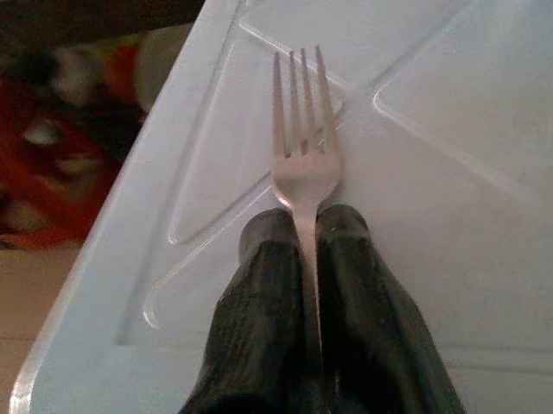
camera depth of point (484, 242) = 0.096 m.
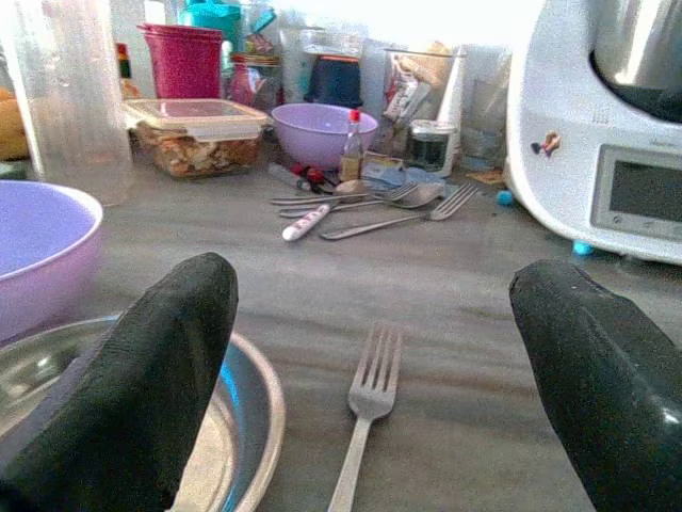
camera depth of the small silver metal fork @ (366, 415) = 0.198 m.
